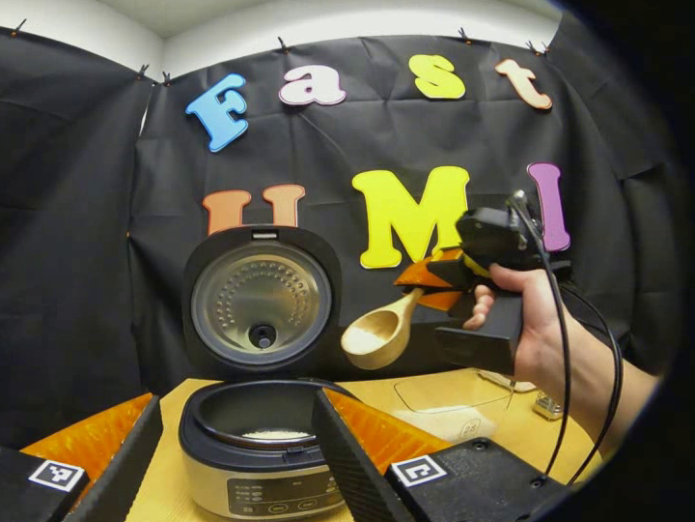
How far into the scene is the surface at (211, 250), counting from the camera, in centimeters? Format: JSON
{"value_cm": 33.2}
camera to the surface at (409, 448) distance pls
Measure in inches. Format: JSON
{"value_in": 3.6}
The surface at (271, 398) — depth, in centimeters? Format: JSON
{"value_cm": 38.3}
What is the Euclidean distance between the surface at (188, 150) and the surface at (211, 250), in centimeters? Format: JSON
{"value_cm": 76.6}
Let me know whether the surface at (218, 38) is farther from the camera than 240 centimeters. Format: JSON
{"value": false}
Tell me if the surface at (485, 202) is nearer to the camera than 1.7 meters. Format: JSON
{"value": true}
